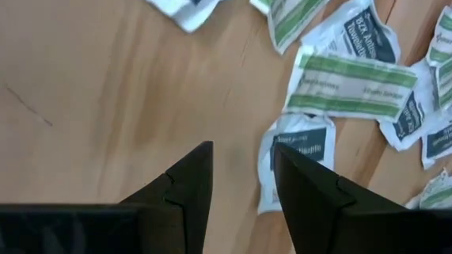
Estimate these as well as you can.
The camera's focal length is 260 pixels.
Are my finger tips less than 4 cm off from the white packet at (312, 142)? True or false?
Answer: false
